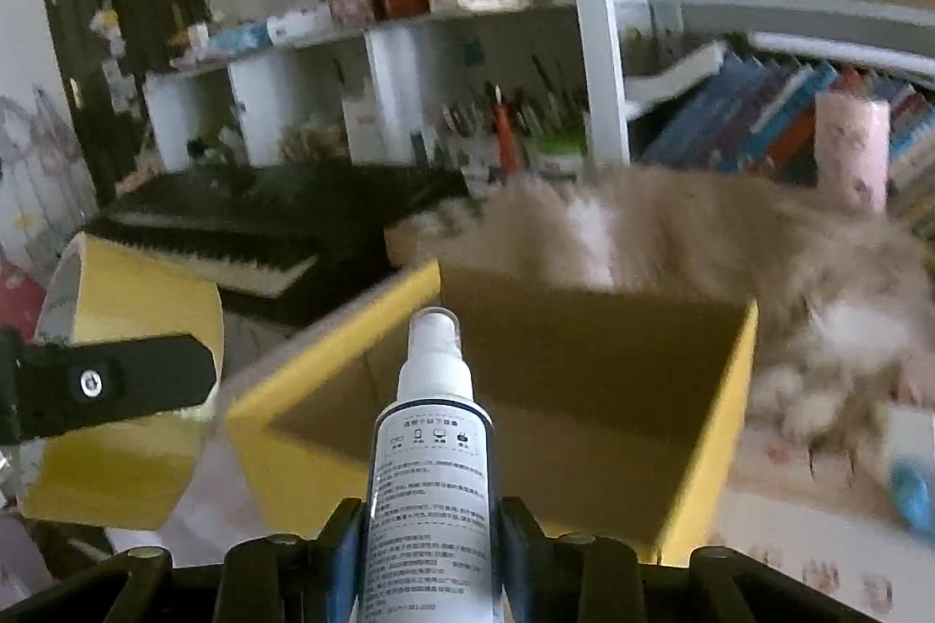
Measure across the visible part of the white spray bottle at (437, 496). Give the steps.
Real size ≈ 2.5 cm
Edges: (368, 496), (494, 496)
Apparent size = 494 - 368 = 126 px
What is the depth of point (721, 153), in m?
0.708
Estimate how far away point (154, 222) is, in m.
1.155
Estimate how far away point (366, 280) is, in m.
0.795
